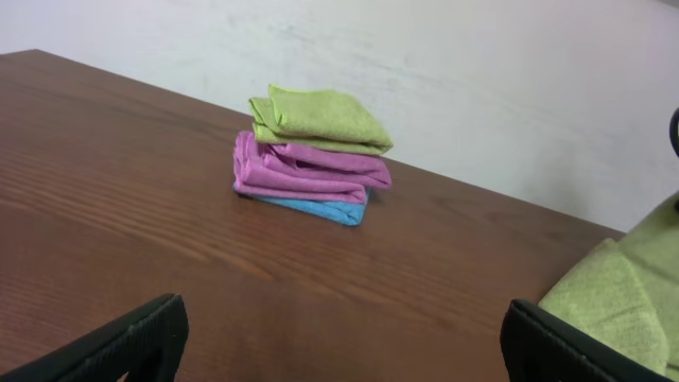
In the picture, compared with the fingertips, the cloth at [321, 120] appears higher.
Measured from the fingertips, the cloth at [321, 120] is 313mm away.
